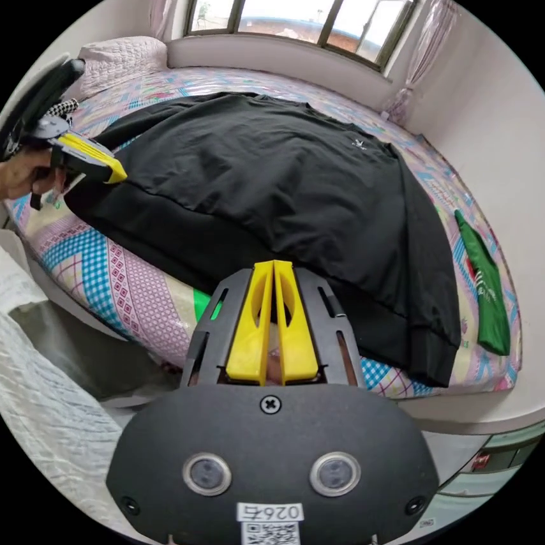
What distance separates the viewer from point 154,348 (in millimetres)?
199

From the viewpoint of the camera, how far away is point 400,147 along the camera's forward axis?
2.788 feet

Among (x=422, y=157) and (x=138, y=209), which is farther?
(x=422, y=157)

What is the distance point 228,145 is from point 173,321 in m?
0.391

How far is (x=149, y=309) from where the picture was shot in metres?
0.203

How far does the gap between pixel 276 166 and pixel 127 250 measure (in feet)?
1.043

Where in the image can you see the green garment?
(485, 290)

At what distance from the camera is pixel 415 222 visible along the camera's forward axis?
34.3cm

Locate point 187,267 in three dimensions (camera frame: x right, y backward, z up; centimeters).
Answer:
(-12.0, -23.9, 0.6)

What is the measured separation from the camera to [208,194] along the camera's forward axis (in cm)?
26.2

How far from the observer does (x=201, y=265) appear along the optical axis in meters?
0.238

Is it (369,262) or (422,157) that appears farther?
(422,157)

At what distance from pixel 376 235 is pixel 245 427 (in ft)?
1.223

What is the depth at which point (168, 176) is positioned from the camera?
27.4 centimetres

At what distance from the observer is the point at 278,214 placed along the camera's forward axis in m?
0.283

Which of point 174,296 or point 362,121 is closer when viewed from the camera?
point 174,296

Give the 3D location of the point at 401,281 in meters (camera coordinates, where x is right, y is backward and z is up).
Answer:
(0.241, -0.284, -0.019)

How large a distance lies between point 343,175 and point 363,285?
0.309 m
